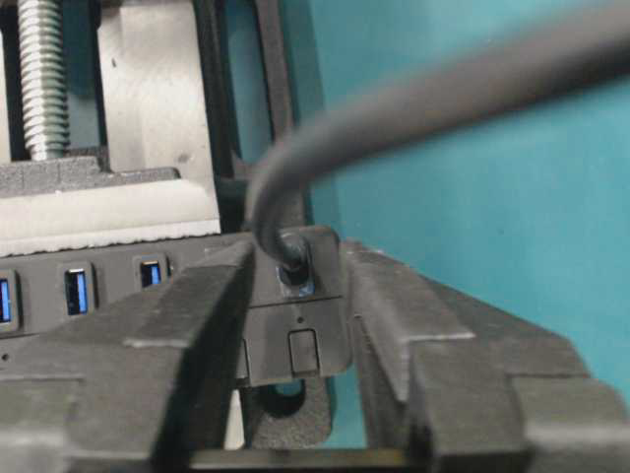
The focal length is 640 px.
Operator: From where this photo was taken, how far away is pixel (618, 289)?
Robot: 0.259 metres
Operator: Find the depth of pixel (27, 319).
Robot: 0.179 metres
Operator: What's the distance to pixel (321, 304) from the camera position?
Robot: 0.189 metres
